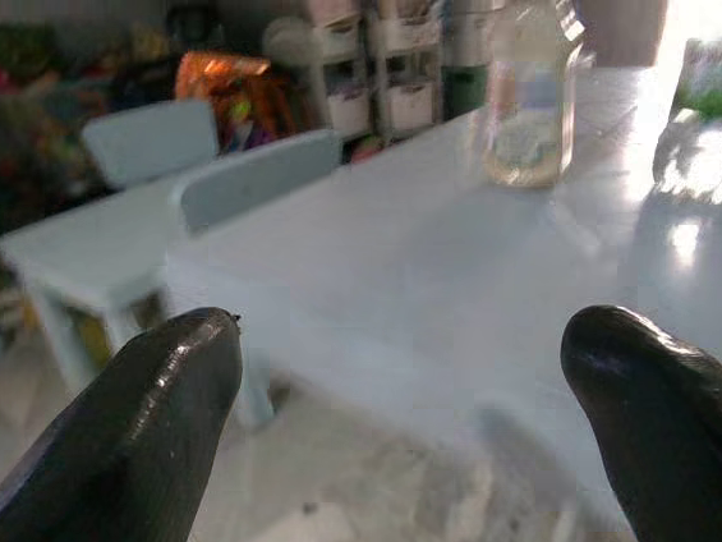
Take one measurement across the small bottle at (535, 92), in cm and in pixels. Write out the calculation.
Physical size ~ 5.6 cm
Edges: (489, 88), (573, 96)
Size in pixels = sqrt((573 - 489)**2 + (96 - 88)**2) = 84 px
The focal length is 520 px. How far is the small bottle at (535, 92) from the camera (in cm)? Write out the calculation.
Distance = focal length * physical size / size in pixels = 520 * 5.6 / 84 = 34.7 cm
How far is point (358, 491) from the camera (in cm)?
100.4
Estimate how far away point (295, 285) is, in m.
0.279
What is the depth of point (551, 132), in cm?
35.4
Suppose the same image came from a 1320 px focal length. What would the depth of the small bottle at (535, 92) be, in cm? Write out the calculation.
Distance = focal length * physical size / size in pixels = 1320 * 5.6 / 84 = 88.0 cm
